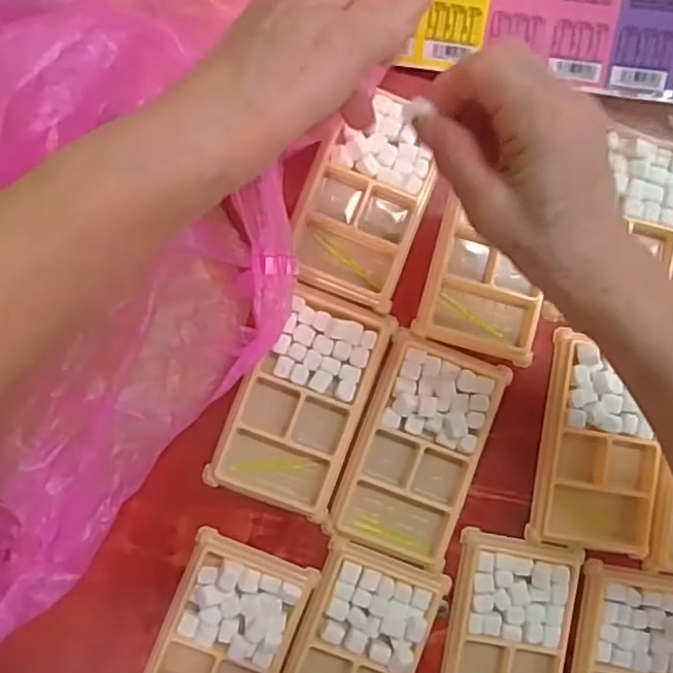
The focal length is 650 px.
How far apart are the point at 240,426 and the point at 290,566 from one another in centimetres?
9.4

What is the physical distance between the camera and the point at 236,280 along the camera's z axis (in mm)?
408

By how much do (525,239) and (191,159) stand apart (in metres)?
0.140

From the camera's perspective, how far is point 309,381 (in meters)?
0.411

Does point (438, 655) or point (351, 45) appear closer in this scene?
point (351, 45)

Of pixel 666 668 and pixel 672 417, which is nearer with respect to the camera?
pixel 672 417

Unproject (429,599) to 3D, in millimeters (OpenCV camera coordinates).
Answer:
(59, 166, 399)

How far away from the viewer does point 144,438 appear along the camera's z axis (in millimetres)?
386

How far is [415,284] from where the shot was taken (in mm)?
427

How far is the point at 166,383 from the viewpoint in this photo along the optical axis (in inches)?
15.36

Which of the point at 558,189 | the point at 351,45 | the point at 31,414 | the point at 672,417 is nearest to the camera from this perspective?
the point at 351,45

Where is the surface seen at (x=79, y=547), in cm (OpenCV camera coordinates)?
(-14.3, 11.9, 36.3)

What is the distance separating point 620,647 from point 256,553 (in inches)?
9.44

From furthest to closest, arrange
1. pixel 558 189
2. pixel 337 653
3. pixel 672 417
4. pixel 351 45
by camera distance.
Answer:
pixel 337 653
pixel 672 417
pixel 558 189
pixel 351 45

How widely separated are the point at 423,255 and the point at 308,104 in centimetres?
20.4

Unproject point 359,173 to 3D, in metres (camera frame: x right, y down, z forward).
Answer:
(0.015, -0.104, 0.422)

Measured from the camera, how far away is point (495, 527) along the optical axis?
41.3 centimetres

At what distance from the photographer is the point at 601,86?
0.418 m

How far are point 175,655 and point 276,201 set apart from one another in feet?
0.920

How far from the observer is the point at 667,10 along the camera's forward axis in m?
0.403

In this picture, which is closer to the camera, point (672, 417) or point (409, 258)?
point (672, 417)

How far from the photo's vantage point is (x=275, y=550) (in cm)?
41.1

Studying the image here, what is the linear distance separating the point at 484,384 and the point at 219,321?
0.171 meters
